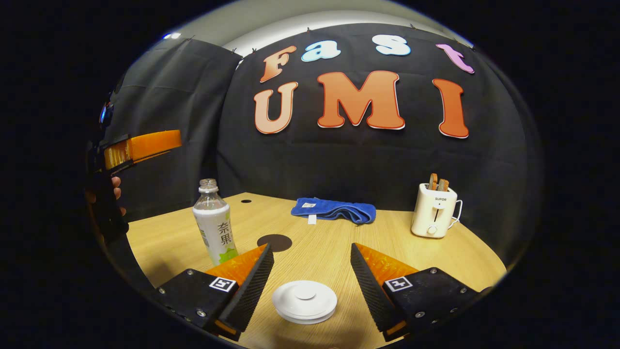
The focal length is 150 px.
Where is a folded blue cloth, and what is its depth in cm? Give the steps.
Pixel: (334, 210)
Edge pixels: (291, 210), (376, 213)
Size in the image = √((376 − 291)² + (213 − 210)²) = 85 px
Physical size ≈ 32.1 cm
Distance = focal length × physical size / size in the image = 150 × 32.1 / 85 = 56.6 cm
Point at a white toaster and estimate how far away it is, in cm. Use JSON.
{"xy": [432, 210], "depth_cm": 30.4}
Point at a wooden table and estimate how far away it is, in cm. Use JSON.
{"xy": [387, 237], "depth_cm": 37.0}
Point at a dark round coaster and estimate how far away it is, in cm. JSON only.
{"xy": [274, 243], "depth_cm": 36.5}
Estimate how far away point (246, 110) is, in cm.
79.8
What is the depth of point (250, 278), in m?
0.078
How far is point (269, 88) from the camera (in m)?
0.710
